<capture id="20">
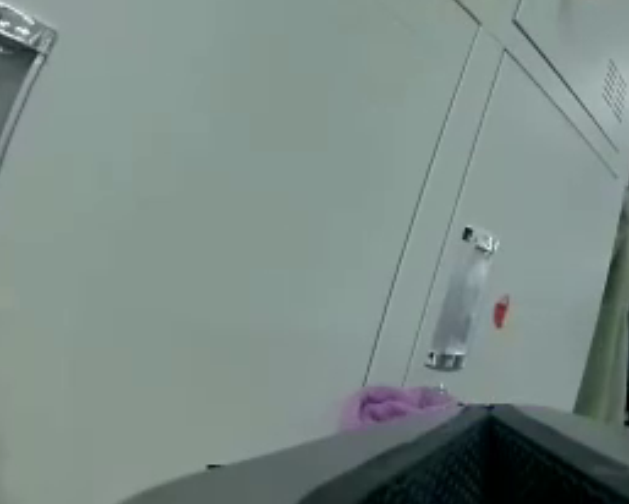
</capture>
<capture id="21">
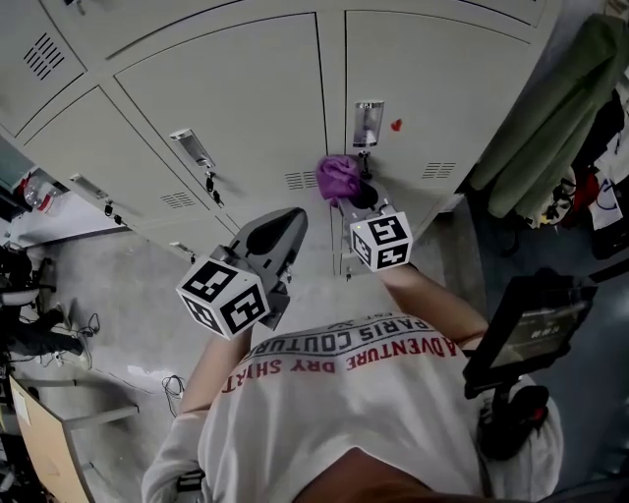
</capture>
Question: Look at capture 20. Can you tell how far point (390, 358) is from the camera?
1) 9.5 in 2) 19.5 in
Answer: 1

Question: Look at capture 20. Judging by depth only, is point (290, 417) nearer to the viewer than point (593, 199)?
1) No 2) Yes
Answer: 2

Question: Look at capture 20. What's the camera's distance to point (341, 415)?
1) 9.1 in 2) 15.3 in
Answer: 1

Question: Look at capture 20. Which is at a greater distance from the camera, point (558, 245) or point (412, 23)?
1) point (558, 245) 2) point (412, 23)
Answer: 1

